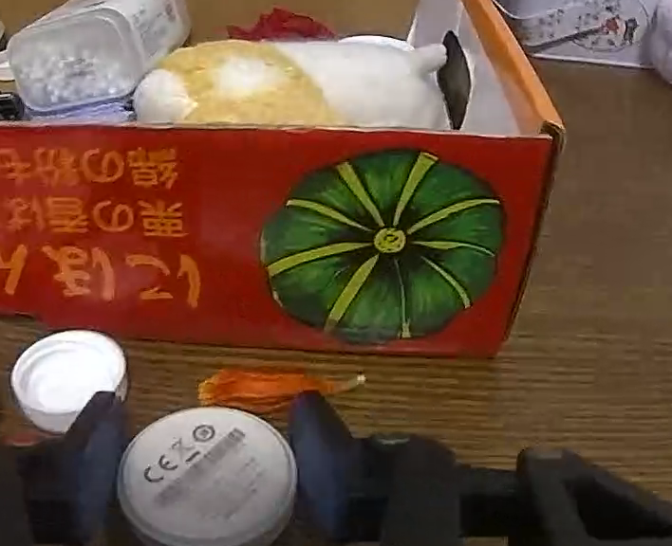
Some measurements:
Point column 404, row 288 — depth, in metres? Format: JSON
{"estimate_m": 0.178}

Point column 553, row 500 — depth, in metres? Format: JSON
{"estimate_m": 0.081}

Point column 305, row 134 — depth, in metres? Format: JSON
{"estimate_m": 0.152}

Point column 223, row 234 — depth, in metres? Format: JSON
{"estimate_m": 0.169}

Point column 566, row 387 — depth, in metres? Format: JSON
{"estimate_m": 0.188}

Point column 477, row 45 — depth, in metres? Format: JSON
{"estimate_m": 0.230}

